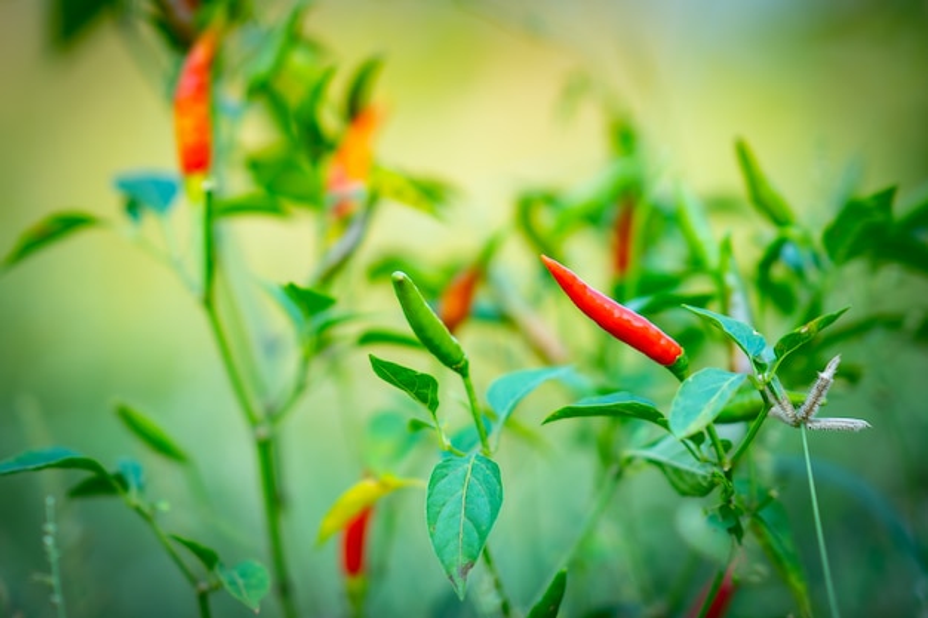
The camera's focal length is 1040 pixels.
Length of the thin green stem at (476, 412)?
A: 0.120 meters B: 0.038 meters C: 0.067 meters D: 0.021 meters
D
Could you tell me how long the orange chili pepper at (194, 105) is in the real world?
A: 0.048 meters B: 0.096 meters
A
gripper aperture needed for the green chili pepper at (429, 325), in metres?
0.007 meters
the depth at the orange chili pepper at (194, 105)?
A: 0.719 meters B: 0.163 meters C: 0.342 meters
C
